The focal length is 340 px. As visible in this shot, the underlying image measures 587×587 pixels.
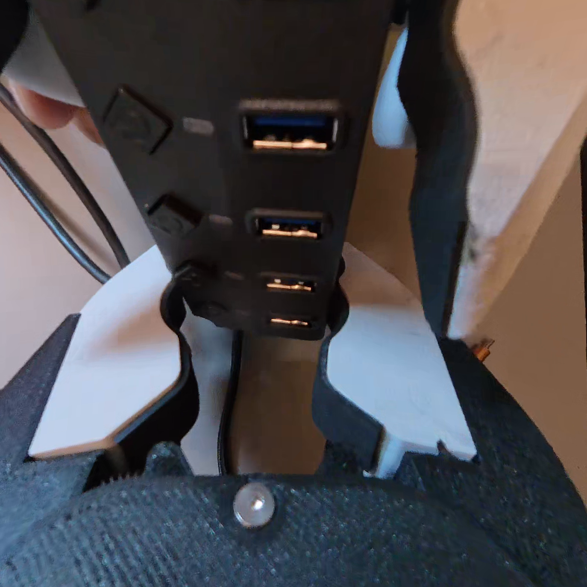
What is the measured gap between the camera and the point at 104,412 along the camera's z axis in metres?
0.06

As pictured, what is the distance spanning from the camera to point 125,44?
0.149 feet

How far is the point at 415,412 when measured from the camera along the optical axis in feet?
0.24

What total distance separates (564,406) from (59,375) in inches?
10.13

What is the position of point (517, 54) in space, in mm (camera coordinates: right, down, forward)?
(26, -29, 42)

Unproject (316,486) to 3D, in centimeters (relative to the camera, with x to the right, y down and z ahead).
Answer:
(0.3, 2.9, 5.5)

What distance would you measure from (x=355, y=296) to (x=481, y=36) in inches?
2.61

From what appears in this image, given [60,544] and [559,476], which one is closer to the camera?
[60,544]

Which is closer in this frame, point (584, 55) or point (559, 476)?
point (584, 55)

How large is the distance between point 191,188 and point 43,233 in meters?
0.11

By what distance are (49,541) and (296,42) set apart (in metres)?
0.07

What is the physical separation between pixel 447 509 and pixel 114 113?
82 millimetres

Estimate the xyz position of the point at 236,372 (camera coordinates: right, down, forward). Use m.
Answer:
(-0.028, 0.035, 0.159)

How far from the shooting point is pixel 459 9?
1.62 inches

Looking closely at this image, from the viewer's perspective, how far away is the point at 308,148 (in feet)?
0.19

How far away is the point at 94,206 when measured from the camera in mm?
137

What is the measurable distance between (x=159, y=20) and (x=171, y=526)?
70mm

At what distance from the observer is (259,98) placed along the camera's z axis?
51 mm

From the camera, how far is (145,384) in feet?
0.23

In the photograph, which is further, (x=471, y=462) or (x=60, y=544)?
(x=471, y=462)

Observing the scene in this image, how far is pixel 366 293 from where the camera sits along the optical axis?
10.2cm
